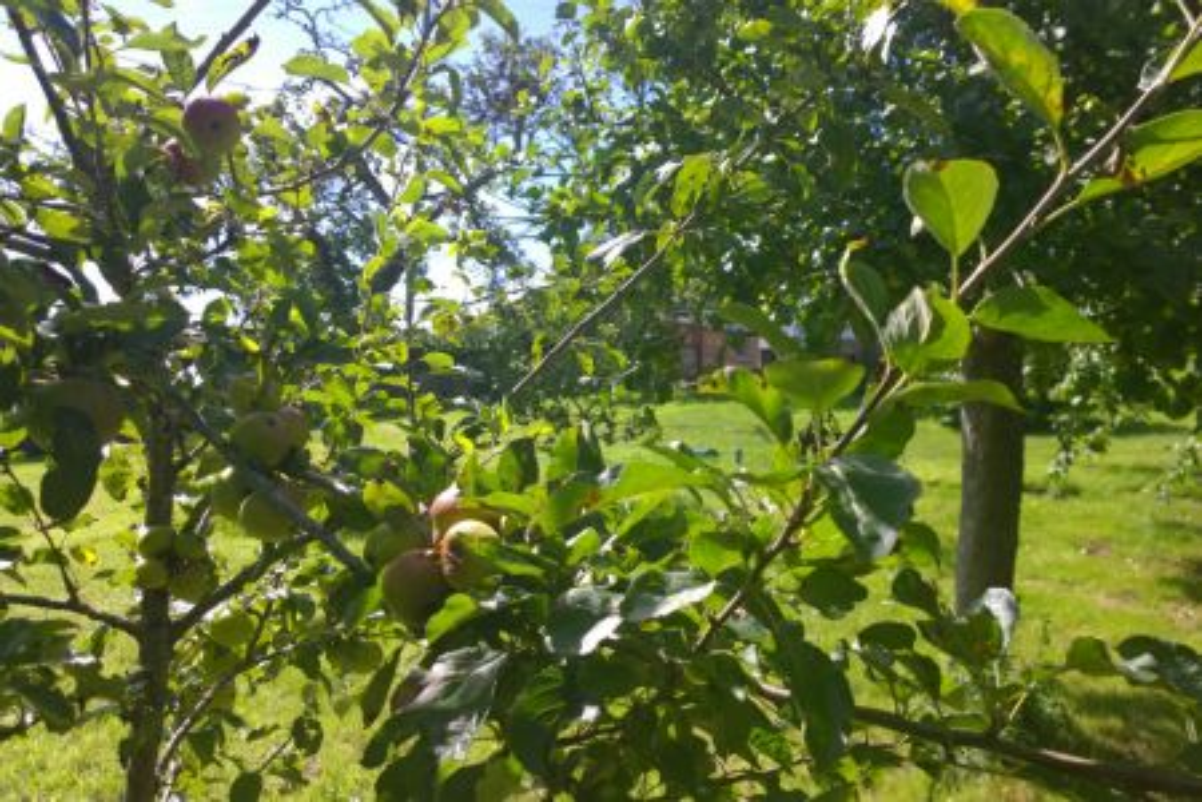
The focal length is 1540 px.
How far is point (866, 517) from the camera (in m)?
0.94
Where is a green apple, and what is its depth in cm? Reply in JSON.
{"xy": [415, 586], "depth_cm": 122.0}
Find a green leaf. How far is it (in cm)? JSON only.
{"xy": [816, 693], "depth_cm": 102.0}
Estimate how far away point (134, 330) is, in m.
1.25
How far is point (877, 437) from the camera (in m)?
1.04
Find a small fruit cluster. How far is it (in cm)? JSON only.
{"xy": [263, 453], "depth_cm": 133.1}
